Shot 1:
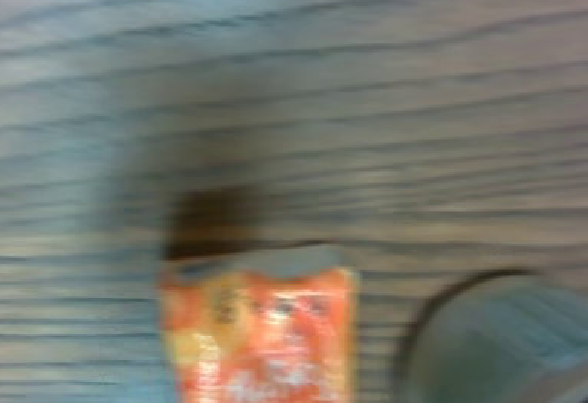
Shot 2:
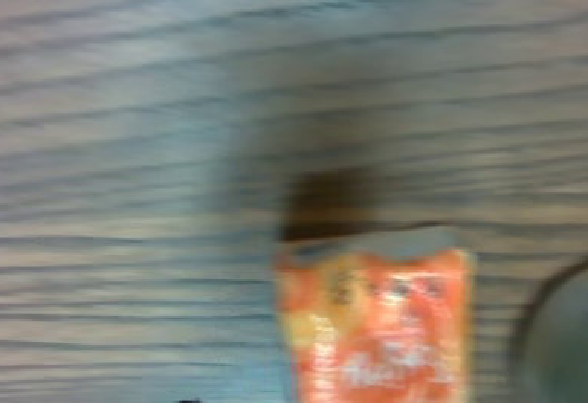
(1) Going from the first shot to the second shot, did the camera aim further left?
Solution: yes
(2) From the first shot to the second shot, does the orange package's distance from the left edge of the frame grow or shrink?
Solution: grow
